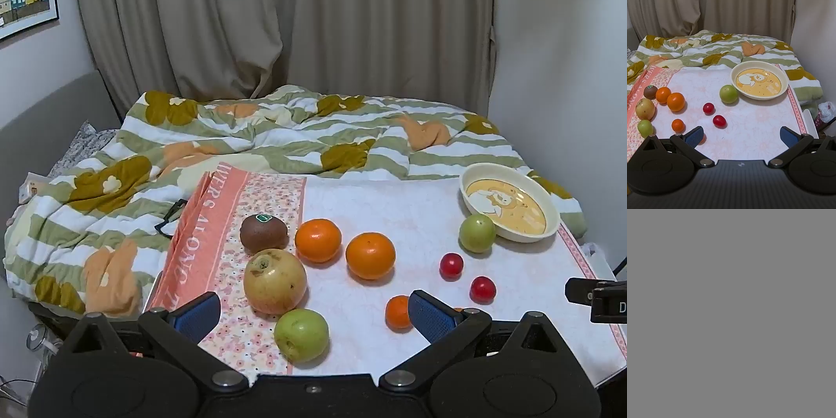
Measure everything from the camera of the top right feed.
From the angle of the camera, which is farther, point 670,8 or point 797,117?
point 670,8

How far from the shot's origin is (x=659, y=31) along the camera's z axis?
1.173 meters

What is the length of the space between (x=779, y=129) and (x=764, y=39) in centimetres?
114.4

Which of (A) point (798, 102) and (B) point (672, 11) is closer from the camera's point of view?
(A) point (798, 102)

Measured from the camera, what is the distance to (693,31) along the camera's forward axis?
124.1cm

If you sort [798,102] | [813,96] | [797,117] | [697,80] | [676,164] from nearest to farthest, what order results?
[676,164] < [797,117] < [798,102] < [697,80] < [813,96]

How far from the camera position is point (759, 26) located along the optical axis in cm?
124.5

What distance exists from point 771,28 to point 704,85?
1.377 m

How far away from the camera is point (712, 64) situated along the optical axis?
815 mm

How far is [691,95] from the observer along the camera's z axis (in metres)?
0.389

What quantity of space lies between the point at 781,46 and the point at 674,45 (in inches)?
41.70

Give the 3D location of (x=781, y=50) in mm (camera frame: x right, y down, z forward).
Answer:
(453, -495, 953)

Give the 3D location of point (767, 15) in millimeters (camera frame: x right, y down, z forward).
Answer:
(424, -1077, 1122)

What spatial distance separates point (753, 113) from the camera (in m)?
0.340

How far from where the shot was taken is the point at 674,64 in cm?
80.6

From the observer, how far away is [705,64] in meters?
0.827

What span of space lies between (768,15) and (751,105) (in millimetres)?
1374

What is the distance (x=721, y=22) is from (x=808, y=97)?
133.2 cm

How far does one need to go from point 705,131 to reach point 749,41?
3.516ft

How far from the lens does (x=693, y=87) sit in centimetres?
41.2

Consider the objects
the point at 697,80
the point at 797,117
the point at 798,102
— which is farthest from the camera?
the point at 697,80

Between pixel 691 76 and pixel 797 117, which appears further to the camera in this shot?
pixel 691 76

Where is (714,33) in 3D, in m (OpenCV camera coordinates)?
(-0.212, -0.801, 1.199)
